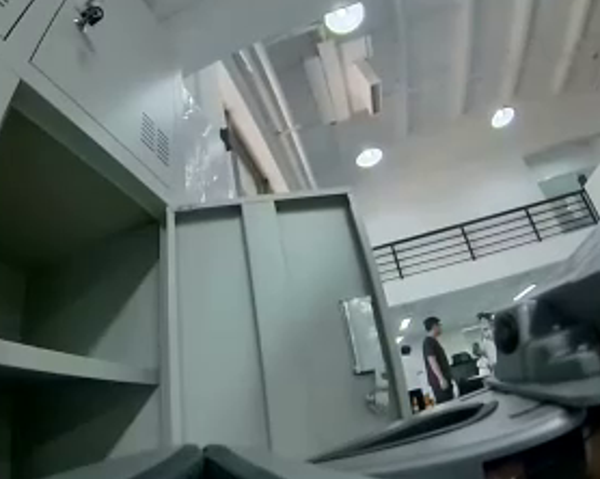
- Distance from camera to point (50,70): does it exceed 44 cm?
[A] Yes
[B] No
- B
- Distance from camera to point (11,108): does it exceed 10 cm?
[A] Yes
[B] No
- A
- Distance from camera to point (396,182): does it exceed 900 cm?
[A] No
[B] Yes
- A
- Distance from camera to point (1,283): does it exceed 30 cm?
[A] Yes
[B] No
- A
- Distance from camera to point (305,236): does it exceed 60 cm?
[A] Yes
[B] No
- B
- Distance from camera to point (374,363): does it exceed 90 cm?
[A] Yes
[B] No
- B
